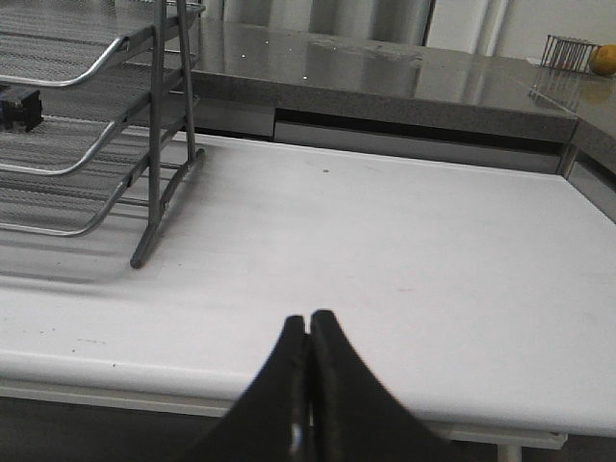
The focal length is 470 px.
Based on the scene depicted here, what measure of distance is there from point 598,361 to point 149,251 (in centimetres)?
39.9

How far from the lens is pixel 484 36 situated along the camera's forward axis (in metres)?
1.369

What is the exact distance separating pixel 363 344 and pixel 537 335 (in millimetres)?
152

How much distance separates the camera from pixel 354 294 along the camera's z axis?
0.427m

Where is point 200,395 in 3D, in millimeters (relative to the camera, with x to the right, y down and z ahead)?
(-77, 121, 330)

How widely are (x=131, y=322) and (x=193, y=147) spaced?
0.294 meters

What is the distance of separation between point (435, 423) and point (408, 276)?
15.3 centimetres

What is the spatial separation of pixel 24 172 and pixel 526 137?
659 mm

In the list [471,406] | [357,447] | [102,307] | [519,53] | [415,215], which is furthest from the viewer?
[519,53]

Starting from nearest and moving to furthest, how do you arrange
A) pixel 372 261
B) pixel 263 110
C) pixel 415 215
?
pixel 372 261
pixel 415 215
pixel 263 110

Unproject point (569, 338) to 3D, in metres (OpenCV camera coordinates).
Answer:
(0.218, 0.099, 0.402)

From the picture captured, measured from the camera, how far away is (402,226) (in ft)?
1.805

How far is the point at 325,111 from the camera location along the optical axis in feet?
2.330

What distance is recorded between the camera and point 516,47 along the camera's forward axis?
142.5 cm

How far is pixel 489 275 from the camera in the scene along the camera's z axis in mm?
476

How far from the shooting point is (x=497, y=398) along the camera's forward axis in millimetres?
336

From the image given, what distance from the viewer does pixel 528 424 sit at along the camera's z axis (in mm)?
332

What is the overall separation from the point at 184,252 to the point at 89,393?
0.157 meters

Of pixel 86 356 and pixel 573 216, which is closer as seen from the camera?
pixel 86 356

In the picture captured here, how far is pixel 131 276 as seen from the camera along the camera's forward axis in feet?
1.364

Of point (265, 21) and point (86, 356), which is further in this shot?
point (265, 21)

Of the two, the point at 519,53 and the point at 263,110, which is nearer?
the point at 263,110

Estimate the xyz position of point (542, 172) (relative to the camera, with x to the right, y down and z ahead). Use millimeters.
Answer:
(367, -76, 754)
